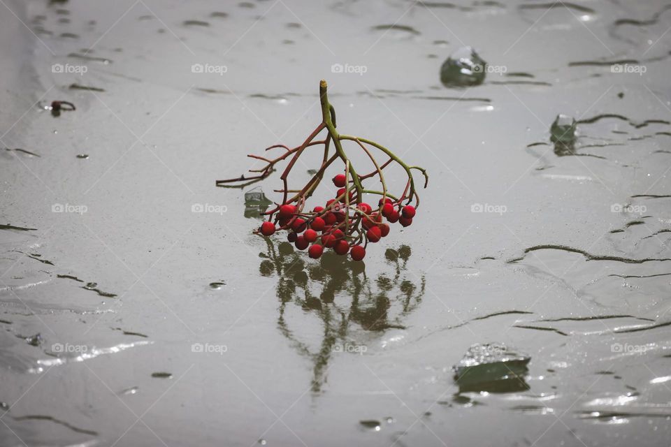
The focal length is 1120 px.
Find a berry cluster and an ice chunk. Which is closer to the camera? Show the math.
Berry cluster: pixel (347, 204), depth ≈ 55.8 cm
Ice chunk: pixel (463, 68), depth ≈ 76.1 cm
Depths: 55.8 < 76.1
Closer to the camera: berry cluster
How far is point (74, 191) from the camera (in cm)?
63.4
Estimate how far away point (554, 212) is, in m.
0.629
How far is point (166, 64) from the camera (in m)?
0.770
